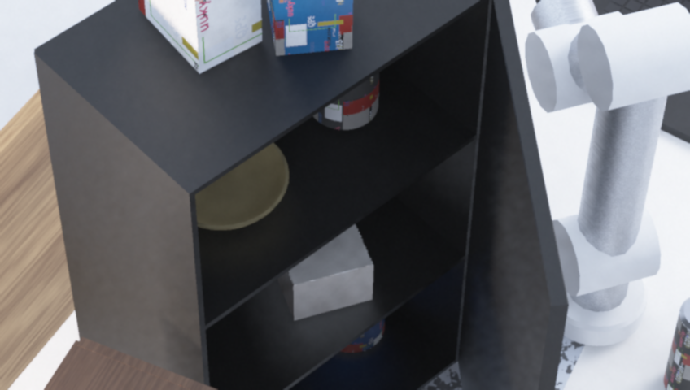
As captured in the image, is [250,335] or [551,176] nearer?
[250,335]

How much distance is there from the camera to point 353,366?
2.188 metres

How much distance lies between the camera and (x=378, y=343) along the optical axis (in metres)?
2.207

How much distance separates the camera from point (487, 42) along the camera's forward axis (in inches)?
71.18

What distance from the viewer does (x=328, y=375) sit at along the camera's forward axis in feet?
7.150

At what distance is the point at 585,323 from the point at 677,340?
122 mm

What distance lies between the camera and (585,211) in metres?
2.095

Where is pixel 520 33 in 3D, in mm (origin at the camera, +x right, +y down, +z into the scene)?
(218, -201, 2513)

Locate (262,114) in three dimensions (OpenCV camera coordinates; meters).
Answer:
(-0.068, -0.066, 1.666)

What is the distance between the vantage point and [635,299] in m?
2.212

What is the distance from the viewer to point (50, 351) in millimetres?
2203

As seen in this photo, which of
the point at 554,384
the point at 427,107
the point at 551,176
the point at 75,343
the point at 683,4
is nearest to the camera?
the point at 554,384

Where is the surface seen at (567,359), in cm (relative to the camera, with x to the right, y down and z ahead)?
(24.3, 18.0, 220.3)

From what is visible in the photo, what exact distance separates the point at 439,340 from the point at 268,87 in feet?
1.944

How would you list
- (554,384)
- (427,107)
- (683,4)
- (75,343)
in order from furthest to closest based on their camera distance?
(683,4) → (427,107) → (75,343) → (554,384)

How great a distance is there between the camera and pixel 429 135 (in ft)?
6.240

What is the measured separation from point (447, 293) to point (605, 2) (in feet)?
1.894

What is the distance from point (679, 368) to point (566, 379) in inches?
5.07

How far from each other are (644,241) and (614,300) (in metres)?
0.092

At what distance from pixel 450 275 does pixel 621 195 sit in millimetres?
197

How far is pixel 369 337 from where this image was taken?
2.180 m

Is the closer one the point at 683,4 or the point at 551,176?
the point at 551,176
